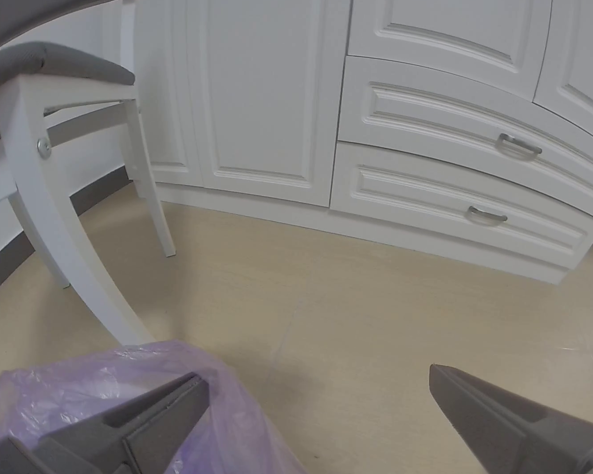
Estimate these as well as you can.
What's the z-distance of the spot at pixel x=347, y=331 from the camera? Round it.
16 in
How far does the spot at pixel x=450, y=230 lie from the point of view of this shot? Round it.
20 in
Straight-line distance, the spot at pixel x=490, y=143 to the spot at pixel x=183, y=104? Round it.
30 in
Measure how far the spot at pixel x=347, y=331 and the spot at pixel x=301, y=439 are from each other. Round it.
8 in
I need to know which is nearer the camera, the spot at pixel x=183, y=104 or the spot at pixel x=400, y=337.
the spot at pixel x=400, y=337
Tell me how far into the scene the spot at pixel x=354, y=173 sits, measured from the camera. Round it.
21 in
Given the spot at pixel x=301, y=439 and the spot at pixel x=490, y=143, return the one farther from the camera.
the spot at pixel x=490, y=143
